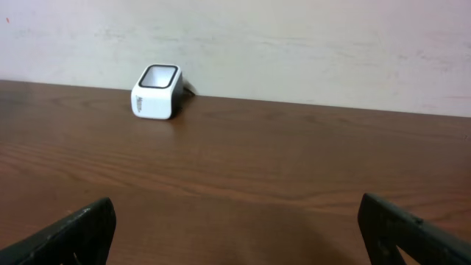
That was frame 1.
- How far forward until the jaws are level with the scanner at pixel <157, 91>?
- 15.3 in
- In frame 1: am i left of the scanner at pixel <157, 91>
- no
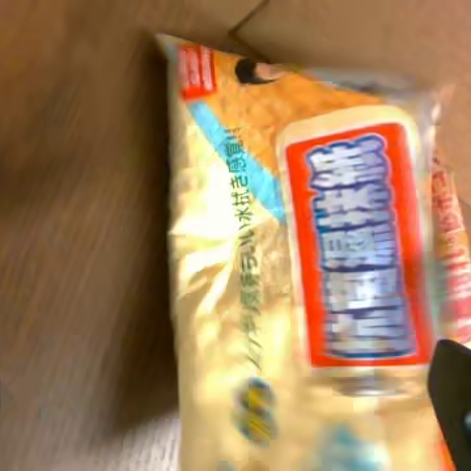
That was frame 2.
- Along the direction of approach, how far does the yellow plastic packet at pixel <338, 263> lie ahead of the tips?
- 2.4 in
